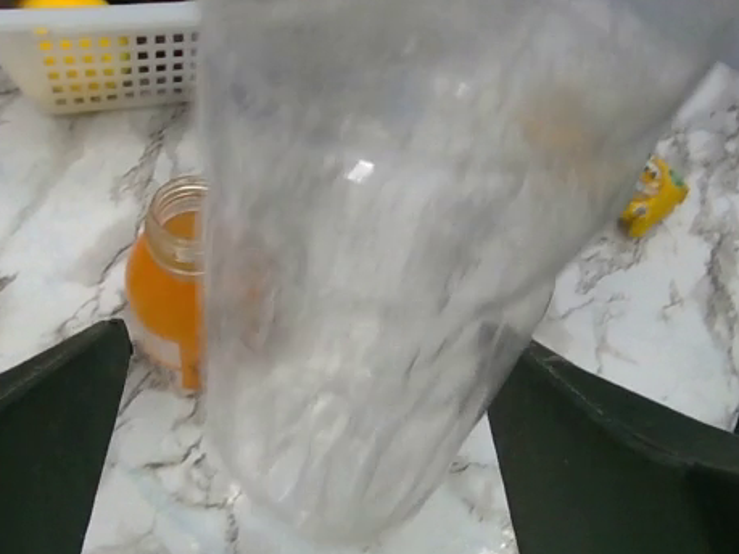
Q1. i need the depth for the surface at (87, 342)
In inches, please. Leave out the unit.
A1. 5.0

Q2. What's the camera depth reading for the surface at (532, 504) (inches)? Leave out the unit.
A2. 4.6

Q3. what depth is the surface at (585, 463) at
In inches, please. Leave out the unit.
A3. 3.7

Q4. What is the distance between the camera and the surface at (79, 171) (inches)? Leave out the unit.
A4. 15.0

